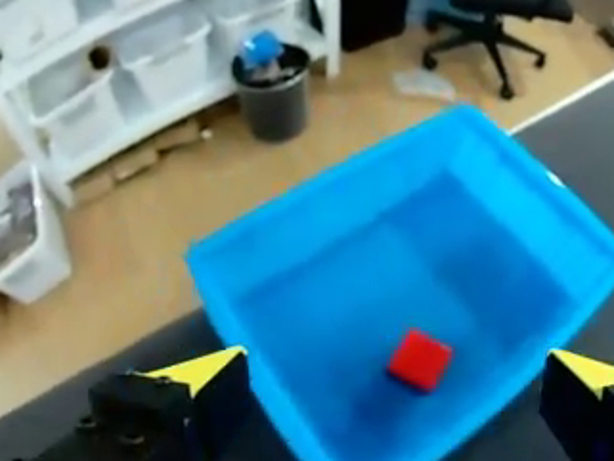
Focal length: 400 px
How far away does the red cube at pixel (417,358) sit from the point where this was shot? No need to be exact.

23 cm

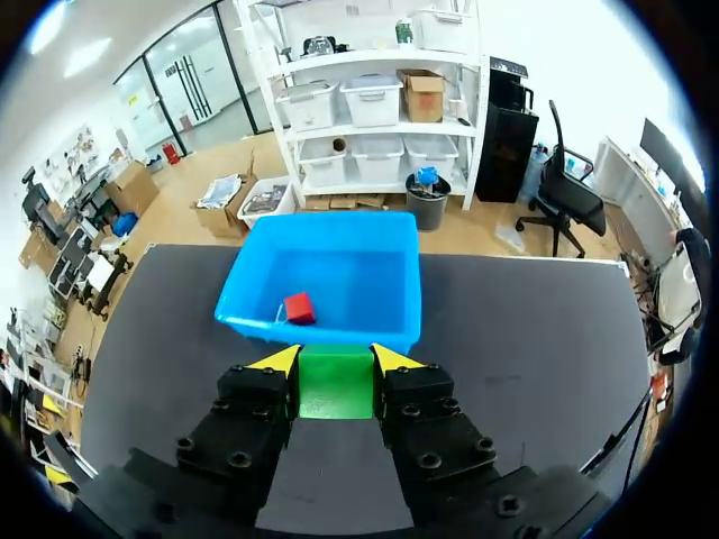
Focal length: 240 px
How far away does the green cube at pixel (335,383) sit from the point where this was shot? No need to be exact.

9 cm

